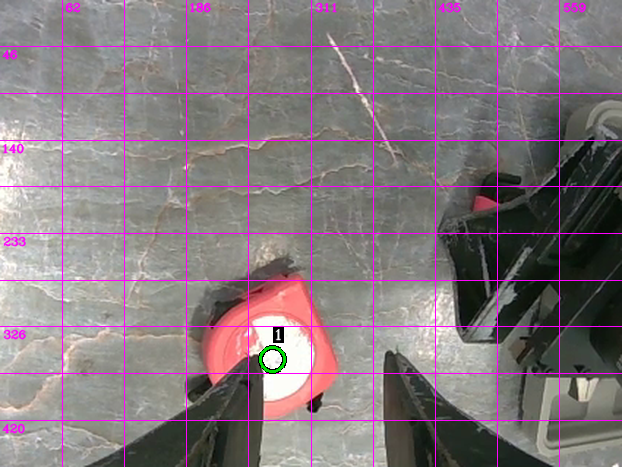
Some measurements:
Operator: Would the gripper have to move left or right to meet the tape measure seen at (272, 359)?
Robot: Relative to my fingers, the tape measure seen at (272, 359) is on my left.
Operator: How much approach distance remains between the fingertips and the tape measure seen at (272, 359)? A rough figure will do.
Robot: The forward offset of the tape measure seen at (272, 359) from the gripper's fingertips along the approach axis is 7 centimeters.
